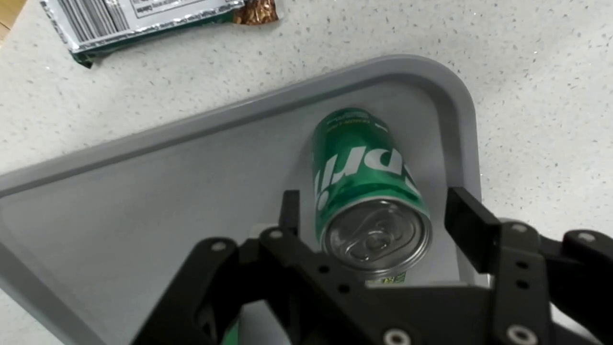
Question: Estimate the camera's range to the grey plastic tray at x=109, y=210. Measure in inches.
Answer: 11.3 in

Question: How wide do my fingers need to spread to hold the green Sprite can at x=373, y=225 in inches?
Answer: 2.0 in

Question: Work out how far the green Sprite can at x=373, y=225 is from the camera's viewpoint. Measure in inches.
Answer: 6.4 in

